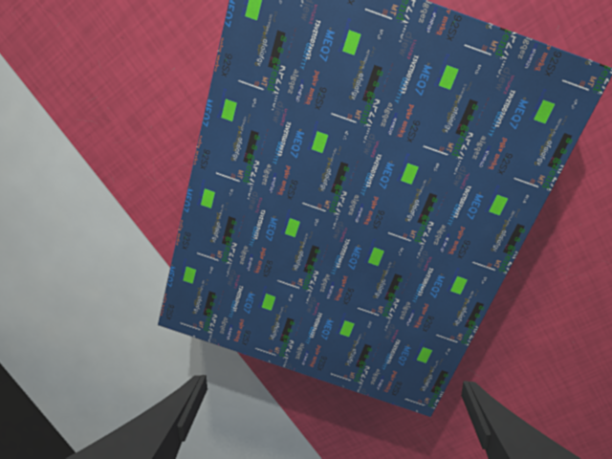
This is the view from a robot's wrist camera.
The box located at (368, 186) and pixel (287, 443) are 26 cm apart.
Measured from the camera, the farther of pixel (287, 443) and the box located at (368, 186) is pixel (287, 443).
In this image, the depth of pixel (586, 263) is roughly 27 cm.
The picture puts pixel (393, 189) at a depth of 22 cm.
